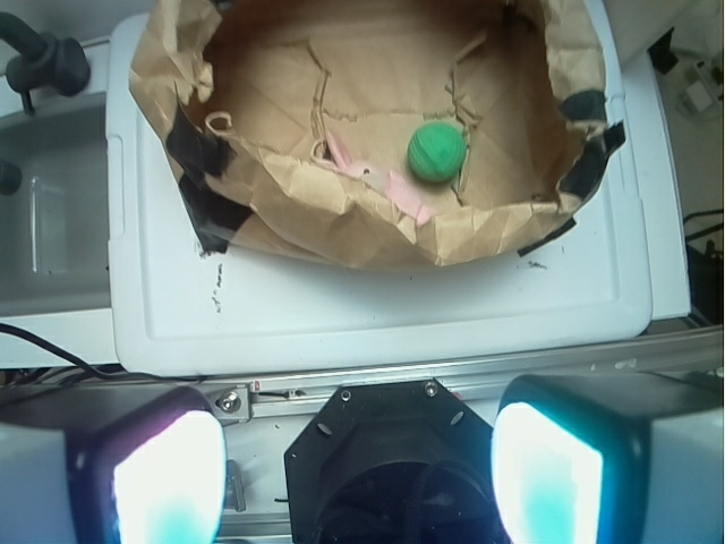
teleop here, will the green ball fit between the pads at 0.03 m open? Answer yes or no.
Answer: No.
Between the green ball and the paper nest, what's closest to the camera?
Answer: The paper nest.
